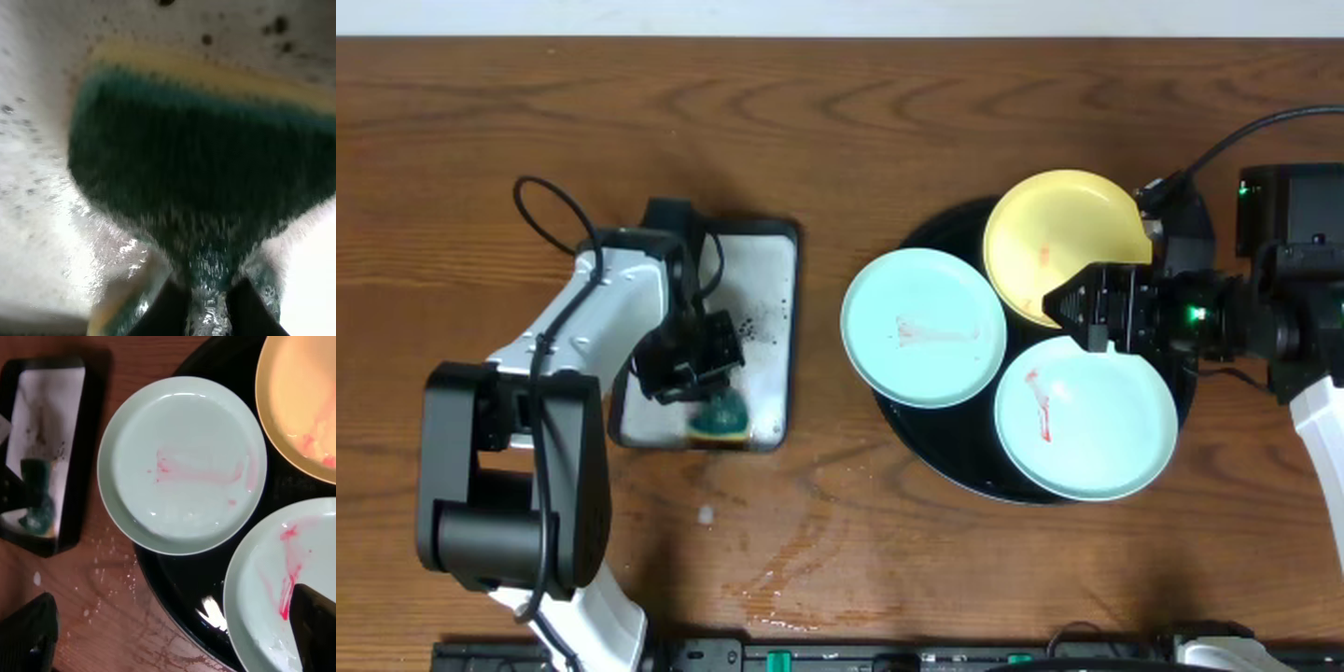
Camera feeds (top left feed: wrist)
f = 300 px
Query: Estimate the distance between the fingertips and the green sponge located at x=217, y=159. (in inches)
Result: Around 1.8 in to the green sponge located at x=217, y=159.
